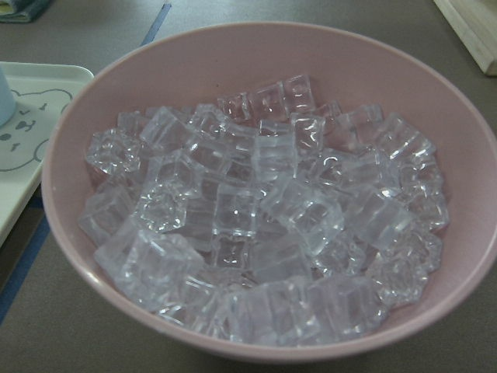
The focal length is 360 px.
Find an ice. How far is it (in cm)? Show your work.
Position in the image: (112, 151)
Opposite edges: (91, 140), (139, 164)
Size in the image = sqrt((139 - 91)^2 + (164 - 140)^2) = 54 px
Physical size: about 2.7 cm
Distance from the camera = focal length * physical size / size in the image = 360 * 2.7 / 54 = 18.0 cm
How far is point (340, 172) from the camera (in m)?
0.210
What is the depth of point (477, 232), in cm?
15.3
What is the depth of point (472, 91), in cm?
34.7
